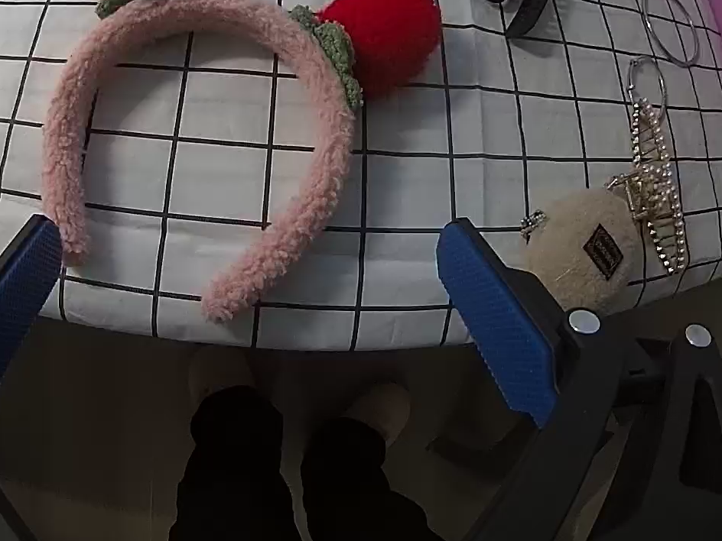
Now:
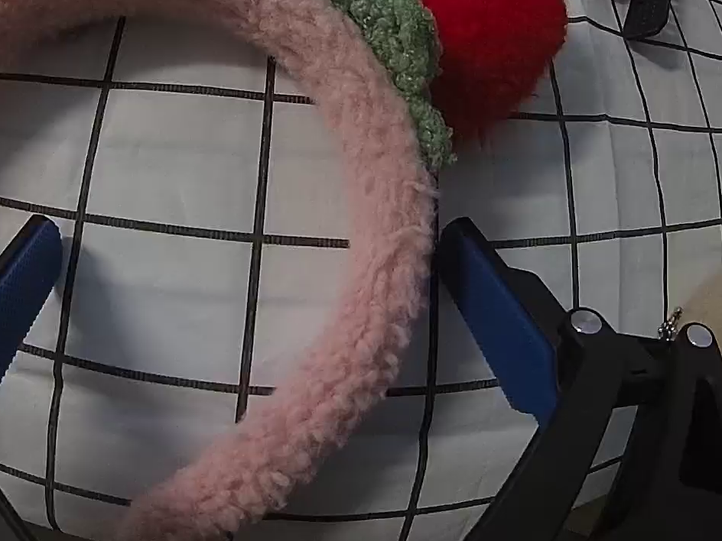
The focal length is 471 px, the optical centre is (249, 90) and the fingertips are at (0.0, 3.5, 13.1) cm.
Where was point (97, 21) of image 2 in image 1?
[178, 33]
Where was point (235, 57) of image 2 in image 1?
[256, 53]
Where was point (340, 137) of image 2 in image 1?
[309, 94]
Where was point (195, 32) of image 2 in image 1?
[234, 39]
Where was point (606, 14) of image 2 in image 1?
[494, 20]
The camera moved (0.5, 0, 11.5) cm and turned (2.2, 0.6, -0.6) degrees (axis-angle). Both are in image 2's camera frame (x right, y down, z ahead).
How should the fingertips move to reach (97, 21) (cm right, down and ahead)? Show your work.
In image 1: (178, 33)
Lens distortion: small
Corrected for the turn = (178, 33) rotated by (-2.2, -0.6, 0.6) degrees = (174, 50)
Shift in x = 174 - 97 = 77 px
Pixels from centre = 174 - 249 = -75 px
Depth = (focal length * move right - pixels from centre * move ahead) / shift = (471 * 0.5 - (-75) * 11.5) / 77 = (235.5 - (-862.5)) / 77 = 1098 / 77 = 14.3 cm
Right of the camera ~ -4.8 cm
Down from the camera ~ -2.2 cm
From the fingertips = (right, down, depth) - fingertips = (-4.8, -2.2, 14.3) - (0.0, 3.5, 13.1) = (-4.8, -5.7, 1.2) cm
If I closed now, would that point be between the fingertips? no
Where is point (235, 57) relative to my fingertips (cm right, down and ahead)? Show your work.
In image 1: (256, 53)
Lens distortion: small
Corrected for the turn = (256, 53) rotated by (-2.2, -0.6, 0.6) degrees = (251, 71)
Shift in x = 251 - 235 = 16 px
Pixels from centre = 251 - 249 = 2 px
Depth = (focal length * move right - pixels from centre * move ahead) / shift = (471 * 0.5 - 2 * 11.5) / 16 = (235.5 - 23) / 16 = 212.5 / 16 = 13.3 cm
Right of the camera = (x - centre x) * depth / focal length = (235 - 249) * 13.3 / 471 = -0.4 cm
Down from the camera = (y - centre y) * depth / focal length = (57 - 90) * 13.3 / 471 = -0.9 cm
From the fingertips = (right, down, depth) - fingertips = (-0.4, -0.9, 13.3) - (0.0, 3.5, 13.1) = (-0.4, -4.4, 0.2) cm
If I closed now, would that point be between the fingertips? no
